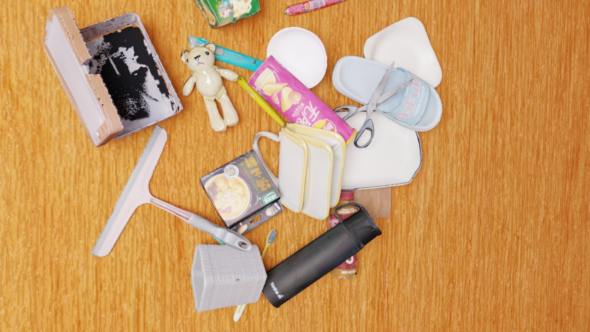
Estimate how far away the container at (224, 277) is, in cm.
75.3
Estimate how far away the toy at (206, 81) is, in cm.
75.0
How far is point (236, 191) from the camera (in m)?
0.750
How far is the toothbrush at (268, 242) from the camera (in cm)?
81.6
